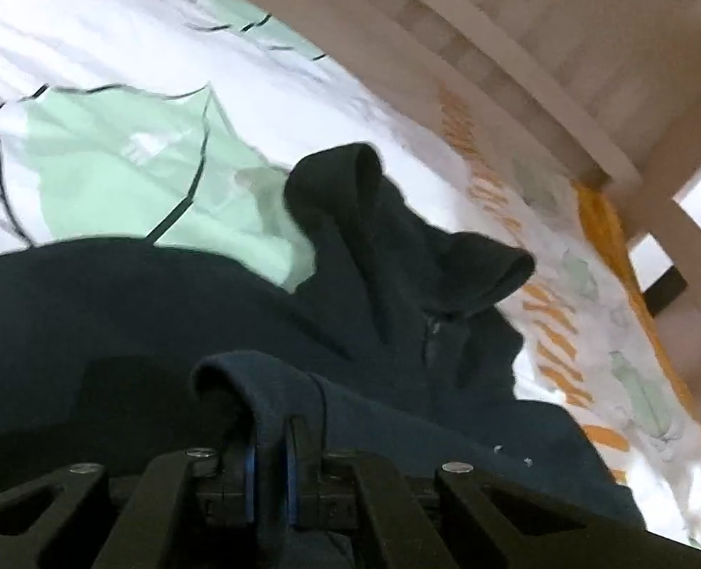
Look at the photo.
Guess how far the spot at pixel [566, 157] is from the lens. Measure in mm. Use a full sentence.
From the viewpoint of this photo, the spot at pixel [566, 157] is 1149 mm away.

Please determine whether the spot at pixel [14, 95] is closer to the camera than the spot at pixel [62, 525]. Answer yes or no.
No.

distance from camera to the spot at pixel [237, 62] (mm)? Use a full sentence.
In this image, the depth of the spot at pixel [237, 62] is roughly 460 mm.

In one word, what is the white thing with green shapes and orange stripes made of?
fabric

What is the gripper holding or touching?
a fold of a dark garment

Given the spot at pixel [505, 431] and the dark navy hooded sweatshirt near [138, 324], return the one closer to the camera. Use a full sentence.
For the spot at pixel [505, 431] versus the dark navy hooded sweatshirt near [138, 324], closer to the camera is the dark navy hooded sweatshirt near [138, 324].

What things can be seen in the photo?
dark garment, white patterned fabric, brown slatted structure, gripper jaws

